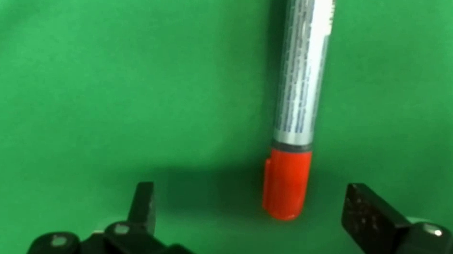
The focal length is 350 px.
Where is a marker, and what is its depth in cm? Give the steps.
Pixel: (287, 134)
Endpoints: (279, 95), (318, 101)
Size in pixels = sqrt((318 - 279)**2 + (101 - 95)**2) = 39 px
Actual size ~ 1.6 cm
Depth = focal length * actual size / size in pixels = 350 * 1.6 / 39 = 14.4 cm
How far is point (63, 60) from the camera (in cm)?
15.4
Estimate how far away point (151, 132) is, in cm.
16.4
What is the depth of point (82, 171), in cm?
17.1
